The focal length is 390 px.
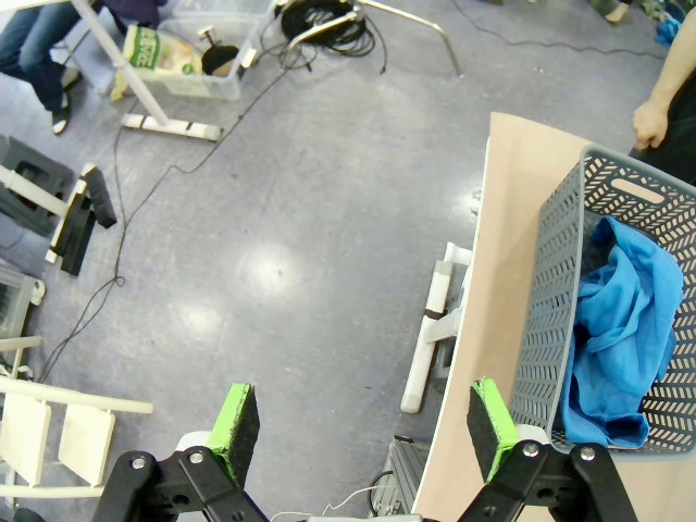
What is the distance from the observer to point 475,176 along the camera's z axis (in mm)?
1388

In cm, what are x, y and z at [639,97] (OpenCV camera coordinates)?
(147.9, -85.0, 148.3)

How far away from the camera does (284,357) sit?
4.181 feet

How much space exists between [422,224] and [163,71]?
4.042 ft

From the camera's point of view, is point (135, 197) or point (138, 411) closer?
point (138, 411)

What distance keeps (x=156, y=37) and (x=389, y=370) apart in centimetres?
163.0

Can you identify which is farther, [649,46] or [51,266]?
[649,46]

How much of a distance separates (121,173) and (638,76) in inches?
101.84

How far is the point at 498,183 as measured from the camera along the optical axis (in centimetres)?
46.1

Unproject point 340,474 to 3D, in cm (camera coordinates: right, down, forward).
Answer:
(-2.6, 69.5, 118.3)

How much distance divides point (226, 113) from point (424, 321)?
111.9 centimetres

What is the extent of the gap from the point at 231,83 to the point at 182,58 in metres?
0.358

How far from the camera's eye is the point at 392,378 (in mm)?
1247

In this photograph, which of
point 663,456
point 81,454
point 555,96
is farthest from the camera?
point 555,96

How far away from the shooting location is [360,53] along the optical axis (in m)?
1.534

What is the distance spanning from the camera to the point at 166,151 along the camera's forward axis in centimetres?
146.7

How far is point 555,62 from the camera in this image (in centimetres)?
152.0

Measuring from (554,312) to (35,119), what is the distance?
8.126 feet

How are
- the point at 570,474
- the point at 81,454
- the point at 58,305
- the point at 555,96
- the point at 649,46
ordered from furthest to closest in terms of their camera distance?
the point at 649,46, the point at 555,96, the point at 58,305, the point at 81,454, the point at 570,474

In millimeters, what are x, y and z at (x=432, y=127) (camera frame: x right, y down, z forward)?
(321, -526, 1438)

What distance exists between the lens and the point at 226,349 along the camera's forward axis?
4.224 feet

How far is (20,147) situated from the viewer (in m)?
1.178

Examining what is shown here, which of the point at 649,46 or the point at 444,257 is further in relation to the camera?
the point at 649,46
